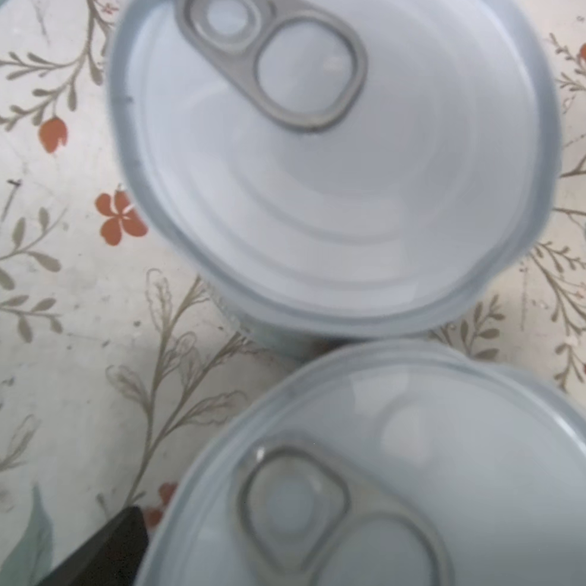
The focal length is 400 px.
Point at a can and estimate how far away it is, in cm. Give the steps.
Location: (332, 95)
Edges: (118, 149), (560, 149)
Apparent span = 560 - 118 = 442 px
Real span ≈ 7.3 cm
Depth = focal length × real span / apparent span = 400 × 7.3 / 442 = 6.6 cm
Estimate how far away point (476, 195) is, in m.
0.068
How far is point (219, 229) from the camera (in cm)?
6.1
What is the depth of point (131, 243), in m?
0.116
